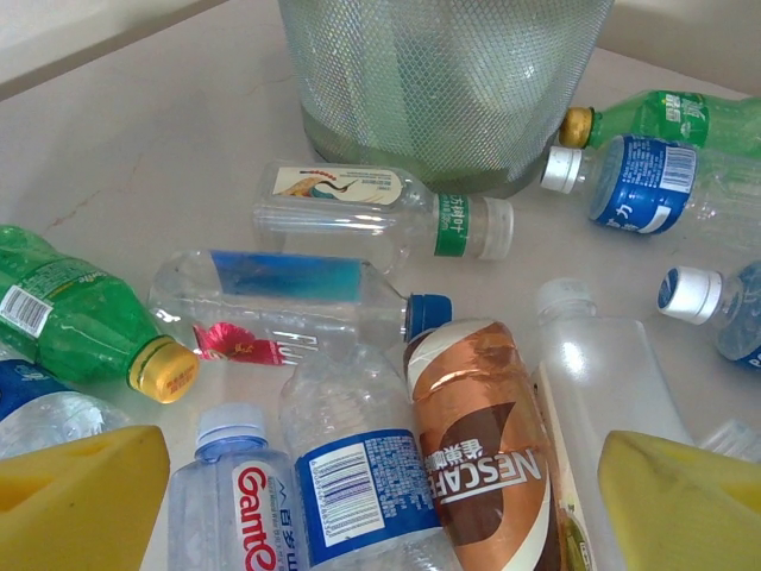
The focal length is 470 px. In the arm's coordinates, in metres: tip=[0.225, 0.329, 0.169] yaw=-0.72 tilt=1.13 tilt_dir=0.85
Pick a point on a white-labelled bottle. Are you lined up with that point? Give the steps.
White-labelled bottle: pixel (236, 518)
Where the gripper would land if lowered straight down: (382, 541)
Offset right in the image ≈ -0.058 m
Offset up in the image ≈ 0.008 m
Image right, in the arm's axes = (cos(yaw), sin(yaw)) = (cos(-0.72), sin(-0.72)) = (0.752, -0.659)
Image up, in the arm's axes = (-sin(yaw), cos(yaw)) = (0.659, 0.752)
Move = offset right · image right + offset up · image up = -0.058 · (0.752, -0.659) + 0.008 · (0.659, 0.752) = (-0.038, 0.044) m
New position = tip + move = (0.225, 0.329) + (-0.038, 0.044) = (0.187, 0.373) m
Distance to move = √((-0.038)² + 0.044²) = 0.058 m
Lined up (within 0.02 m)? 0.058 ≥ 0.02, so no
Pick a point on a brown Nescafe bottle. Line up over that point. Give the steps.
Brown Nescafe bottle: pixel (484, 445)
Where the gripper would land if lowered straight down: (382, 541)
Offset right in the image ≈ 0.041 m
Offset up in the image ≈ 0.036 m
Image right, in the arm's axes = (cos(yaw), sin(yaw)) = (cos(-0.72), sin(-0.72)) = (0.752, -0.659)
Image up, in the arm's axes = (-sin(yaw), cos(yaw)) = (0.659, 0.752)
Move = offset right · image right + offset up · image up = 0.041 · (0.752, -0.659) + 0.036 · (0.659, 0.752) = (0.055, 0.000) m
New position = tip + move = (0.225, 0.329) + (0.055, 0.000) = (0.280, 0.329) m
Distance to move = √(0.055² + 0.000²) = 0.055 m
Lined up to begin with (within 0.02 m)? 0.055 ≥ 0.02, so no
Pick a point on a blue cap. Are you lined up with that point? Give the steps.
Blue cap: pixel (429, 309)
Where the gripper would land if lowered straight down: (382, 541)
Offset right in the image ≈ 0.025 m
Offset up in the image ≈ 0.115 m
Image right, in the arm's axes = (cos(yaw), sin(yaw)) = (cos(-0.72), sin(-0.72)) = (0.752, -0.659)
Image up, in the arm's axes = (-sin(yaw), cos(yaw)) = (0.659, 0.752)
Move = offset right · image right + offset up · image up = 0.025 · (0.752, -0.659) + 0.115 · (0.659, 0.752) = (0.095, 0.070) m
New position = tip + move = (0.225, 0.329) + (0.095, 0.070) = (0.320, 0.399) m
Distance to move = √(0.095² + 0.070²) = 0.118 m
Lined up (within 0.02 m)? 0.118 ≥ 0.02, so no
